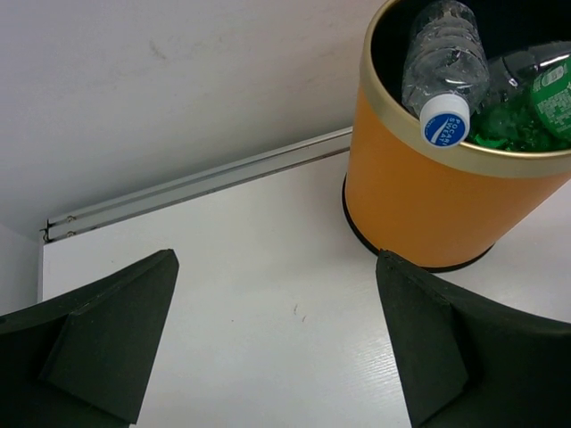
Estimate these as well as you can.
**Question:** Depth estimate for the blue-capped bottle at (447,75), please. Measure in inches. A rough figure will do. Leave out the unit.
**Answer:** 10

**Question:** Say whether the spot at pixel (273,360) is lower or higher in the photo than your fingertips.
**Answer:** lower

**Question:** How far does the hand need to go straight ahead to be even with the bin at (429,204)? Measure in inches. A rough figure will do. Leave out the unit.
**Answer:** 5

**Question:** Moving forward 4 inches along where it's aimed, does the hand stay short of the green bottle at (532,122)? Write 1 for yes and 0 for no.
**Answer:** 1

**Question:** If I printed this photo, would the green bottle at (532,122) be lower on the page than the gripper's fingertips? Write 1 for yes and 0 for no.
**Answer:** 0

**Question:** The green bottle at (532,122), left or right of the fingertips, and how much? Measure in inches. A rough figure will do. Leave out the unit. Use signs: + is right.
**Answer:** 8

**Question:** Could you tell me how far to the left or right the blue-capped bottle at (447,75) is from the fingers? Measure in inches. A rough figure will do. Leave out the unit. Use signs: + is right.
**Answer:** 5

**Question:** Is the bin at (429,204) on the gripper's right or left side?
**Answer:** right

